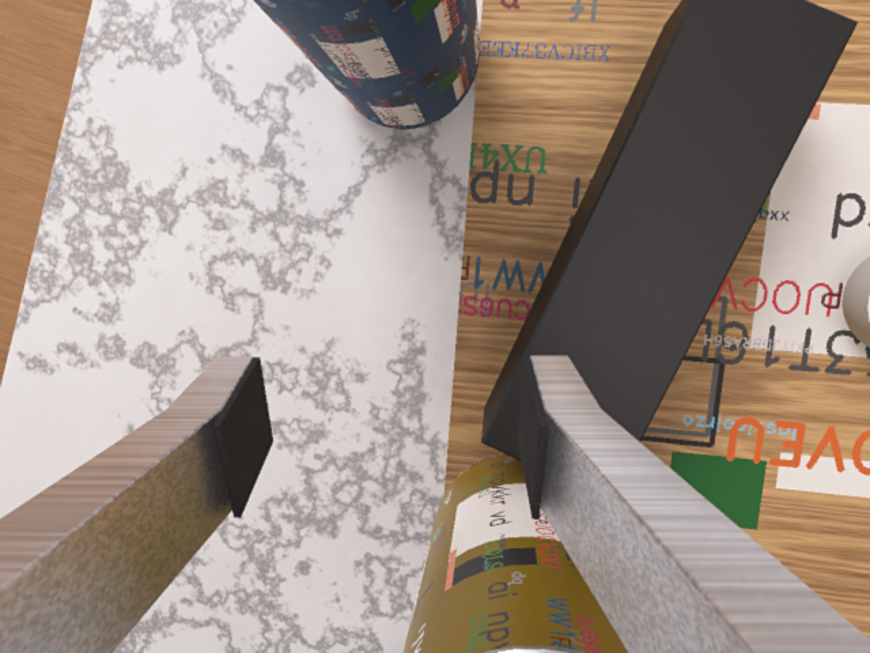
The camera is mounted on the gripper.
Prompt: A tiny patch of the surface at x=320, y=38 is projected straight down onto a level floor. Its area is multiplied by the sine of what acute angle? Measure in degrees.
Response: 0°

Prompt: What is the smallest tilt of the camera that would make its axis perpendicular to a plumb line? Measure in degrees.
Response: 81°

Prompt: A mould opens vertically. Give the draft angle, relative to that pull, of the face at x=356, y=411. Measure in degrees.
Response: 90°

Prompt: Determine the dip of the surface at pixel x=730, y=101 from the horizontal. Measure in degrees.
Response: 0°

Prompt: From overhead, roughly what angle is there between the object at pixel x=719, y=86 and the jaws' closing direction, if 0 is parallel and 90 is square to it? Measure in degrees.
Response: 66°

